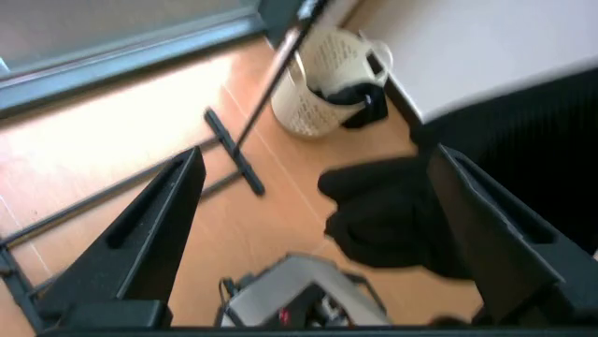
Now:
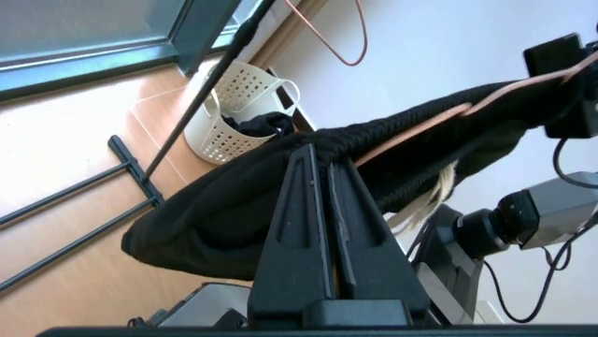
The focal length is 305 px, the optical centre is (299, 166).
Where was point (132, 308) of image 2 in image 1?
[224, 269]
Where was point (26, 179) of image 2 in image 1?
[140, 148]
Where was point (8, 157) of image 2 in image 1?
[128, 130]
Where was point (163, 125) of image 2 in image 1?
[252, 97]
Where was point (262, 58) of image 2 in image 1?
[353, 19]
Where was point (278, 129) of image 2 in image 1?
[368, 100]
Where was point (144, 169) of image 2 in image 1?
[234, 141]
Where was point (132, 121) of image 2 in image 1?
[224, 94]
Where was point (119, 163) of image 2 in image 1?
[212, 134]
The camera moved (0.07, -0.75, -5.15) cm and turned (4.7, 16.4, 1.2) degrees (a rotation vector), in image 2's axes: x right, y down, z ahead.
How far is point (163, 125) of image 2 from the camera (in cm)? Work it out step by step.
Match in image 1: (252, 97)
Lens distortion: small
With the camera's turn undone = (252, 97) rotated by (-4.7, -16.4, -1.2) degrees = (156, 120)
Shift in x = 156 - 163 = -7 px, too small to triangulate
Depth ≈ 126.7 cm
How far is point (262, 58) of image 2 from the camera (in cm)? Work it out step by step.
Match in image 1: (353, 19)
Lens distortion: small
With the camera's turn undone = (353, 19) rotated by (-4.7, -16.4, -1.2) degrees = (262, 50)
Shift in y = 50 - 58 = -8 px, too small to triangulate
Depth ≈ 145.6 cm
